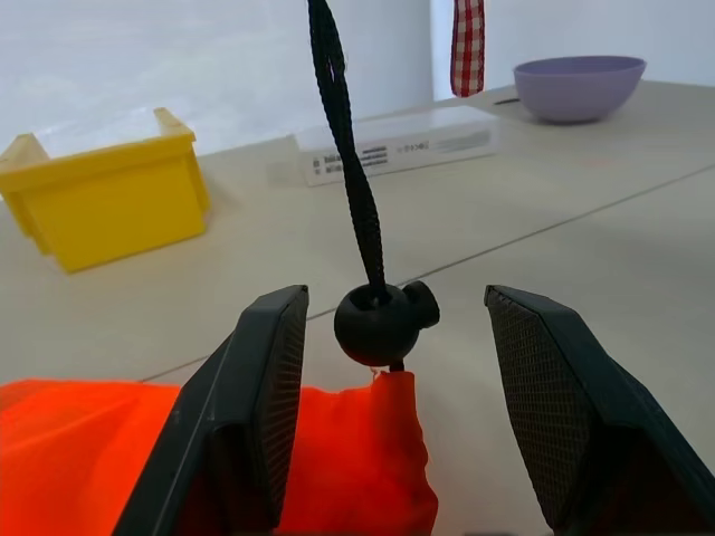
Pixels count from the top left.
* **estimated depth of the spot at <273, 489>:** 0.071 meters
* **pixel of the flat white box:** <402, 144>
